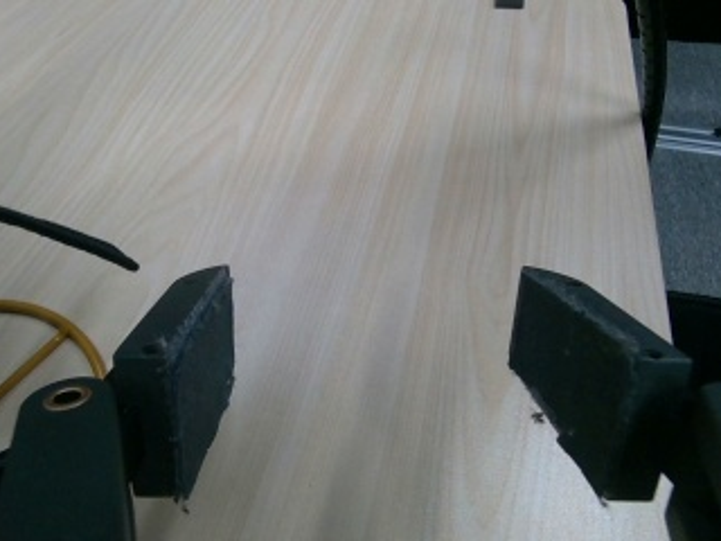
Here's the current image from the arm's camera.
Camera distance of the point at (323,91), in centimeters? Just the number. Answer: 32.2
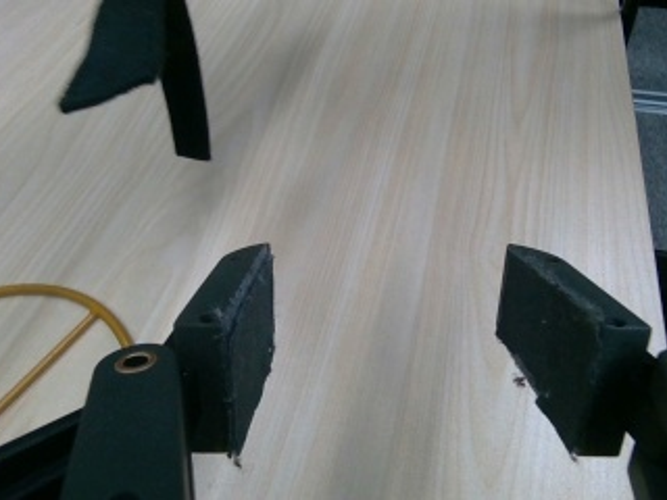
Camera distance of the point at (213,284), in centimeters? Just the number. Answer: 8.6
